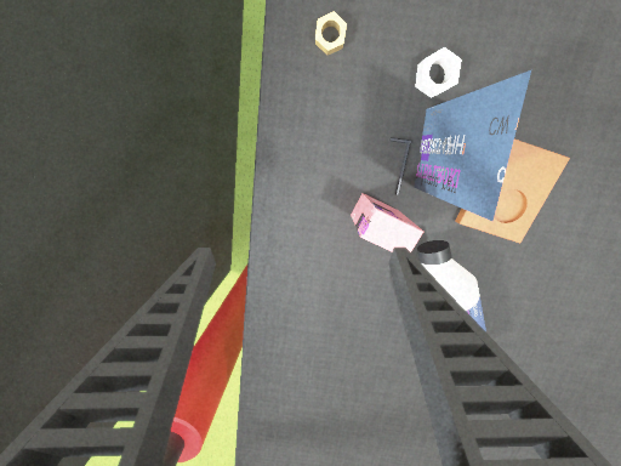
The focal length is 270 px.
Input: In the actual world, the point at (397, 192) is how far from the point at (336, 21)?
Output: 16 cm.
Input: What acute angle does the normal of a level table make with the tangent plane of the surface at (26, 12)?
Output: 0 deg.
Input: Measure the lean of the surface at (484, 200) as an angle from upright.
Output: 0 deg.
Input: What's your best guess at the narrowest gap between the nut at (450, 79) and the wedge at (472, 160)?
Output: 1 cm.
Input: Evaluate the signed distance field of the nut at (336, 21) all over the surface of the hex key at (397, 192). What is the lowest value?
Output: 9 cm.
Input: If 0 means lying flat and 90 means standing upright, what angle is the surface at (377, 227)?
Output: 0 deg.
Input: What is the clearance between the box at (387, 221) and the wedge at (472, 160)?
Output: 3 cm.
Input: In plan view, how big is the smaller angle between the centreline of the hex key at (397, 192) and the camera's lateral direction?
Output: 83 deg.
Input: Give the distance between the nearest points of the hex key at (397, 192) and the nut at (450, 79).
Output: 4 cm.
